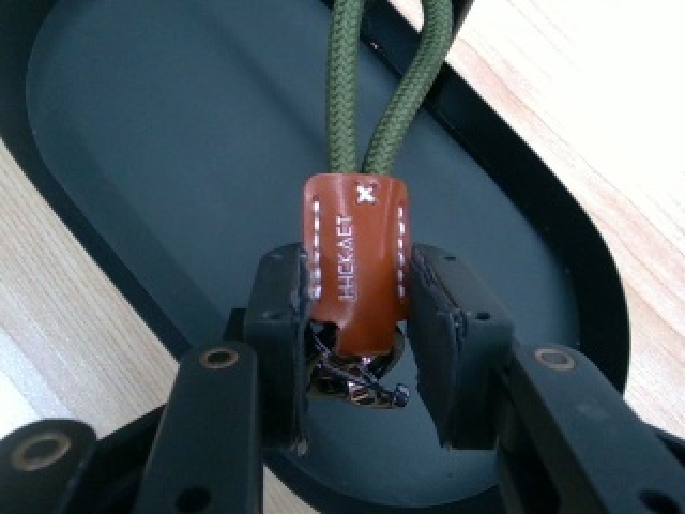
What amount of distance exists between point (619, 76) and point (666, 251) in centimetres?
8.5

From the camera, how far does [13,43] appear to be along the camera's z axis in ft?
0.639

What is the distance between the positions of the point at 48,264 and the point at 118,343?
0.153ft

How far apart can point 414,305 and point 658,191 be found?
0.595 feet

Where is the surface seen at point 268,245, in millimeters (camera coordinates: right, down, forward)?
(-32, -5, 201)

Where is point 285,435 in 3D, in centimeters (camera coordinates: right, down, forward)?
(-1.0, 3.0, 7.9)

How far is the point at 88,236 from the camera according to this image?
0.643 ft

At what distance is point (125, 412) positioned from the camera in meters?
0.187

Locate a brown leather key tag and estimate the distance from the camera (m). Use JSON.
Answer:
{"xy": [356, 262], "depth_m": 0.098}

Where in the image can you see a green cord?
(343, 88)

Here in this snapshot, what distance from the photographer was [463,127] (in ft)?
0.679

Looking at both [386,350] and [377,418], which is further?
[377,418]

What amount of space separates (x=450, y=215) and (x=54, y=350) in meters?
0.179

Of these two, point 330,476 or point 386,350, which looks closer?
point 386,350

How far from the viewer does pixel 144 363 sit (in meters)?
0.190

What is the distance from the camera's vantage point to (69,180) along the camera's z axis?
199 mm

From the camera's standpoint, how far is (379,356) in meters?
0.100

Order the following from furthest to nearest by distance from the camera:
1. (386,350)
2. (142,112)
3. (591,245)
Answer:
(142,112)
(591,245)
(386,350)

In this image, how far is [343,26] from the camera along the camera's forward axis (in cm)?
11.0
